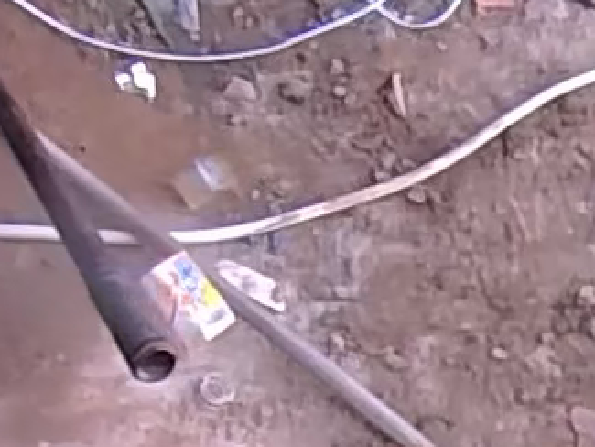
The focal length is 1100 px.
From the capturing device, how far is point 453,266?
172.7cm

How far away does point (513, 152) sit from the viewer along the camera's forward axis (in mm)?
1840

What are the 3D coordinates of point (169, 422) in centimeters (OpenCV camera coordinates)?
(-16.9, 26.1, 144.3)

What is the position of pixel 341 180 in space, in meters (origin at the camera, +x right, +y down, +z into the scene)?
(0.070, -0.069, 1.769)

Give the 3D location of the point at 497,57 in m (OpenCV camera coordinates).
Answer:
(0.345, -0.287, 1.932)

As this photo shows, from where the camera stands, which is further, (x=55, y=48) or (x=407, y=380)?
(x=55, y=48)

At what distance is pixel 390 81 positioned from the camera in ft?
6.160

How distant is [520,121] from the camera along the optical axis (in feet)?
6.107

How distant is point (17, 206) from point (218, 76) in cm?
45.4

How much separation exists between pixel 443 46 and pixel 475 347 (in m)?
0.569

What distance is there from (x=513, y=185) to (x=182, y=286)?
0.615 meters

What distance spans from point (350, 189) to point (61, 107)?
18.95 inches

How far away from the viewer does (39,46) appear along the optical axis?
1783 mm

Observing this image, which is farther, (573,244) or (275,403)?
(573,244)

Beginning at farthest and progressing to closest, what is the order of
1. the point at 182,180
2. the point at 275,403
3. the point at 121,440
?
the point at 182,180 → the point at 275,403 → the point at 121,440

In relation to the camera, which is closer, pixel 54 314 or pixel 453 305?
pixel 54 314

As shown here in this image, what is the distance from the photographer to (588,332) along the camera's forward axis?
167.0cm

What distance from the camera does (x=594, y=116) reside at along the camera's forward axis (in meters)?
1.867

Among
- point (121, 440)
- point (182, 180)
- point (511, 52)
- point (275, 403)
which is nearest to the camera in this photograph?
point (121, 440)

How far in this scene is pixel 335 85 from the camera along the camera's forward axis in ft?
6.074

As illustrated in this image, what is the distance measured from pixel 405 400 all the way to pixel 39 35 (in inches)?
32.52

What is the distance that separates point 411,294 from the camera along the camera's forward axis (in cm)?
168.8

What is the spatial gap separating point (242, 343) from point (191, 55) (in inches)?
21.63
